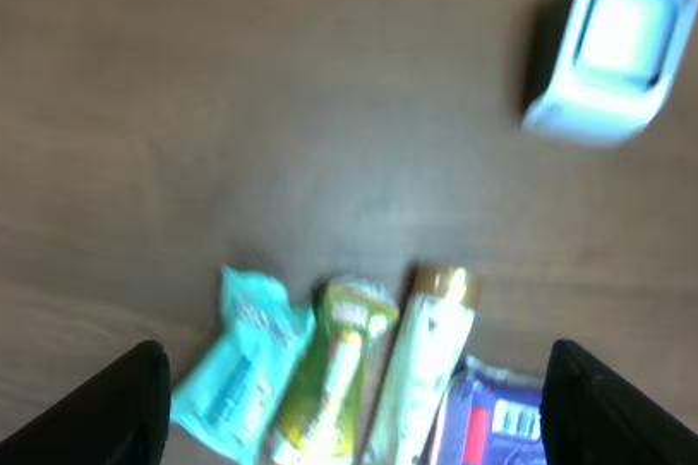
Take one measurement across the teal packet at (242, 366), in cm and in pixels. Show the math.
True size: about 12.5 cm
Edge pixels: (211, 449), (275, 280)
Size in the image = sqrt((275 - 211)^2 + (449 - 280)^2) = 181 px
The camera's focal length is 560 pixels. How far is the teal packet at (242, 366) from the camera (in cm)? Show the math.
Depth = focal length * true size / size in the image = 560 * 12.5 / 181 = 38.7 cm
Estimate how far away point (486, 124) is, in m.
0.468
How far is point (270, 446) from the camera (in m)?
0.408
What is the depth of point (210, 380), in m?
0.379
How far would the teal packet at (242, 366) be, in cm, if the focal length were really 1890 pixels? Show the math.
Depth = focal length * true size / size in the image = 1890 * 12.5 / 181 = 130.5 cm
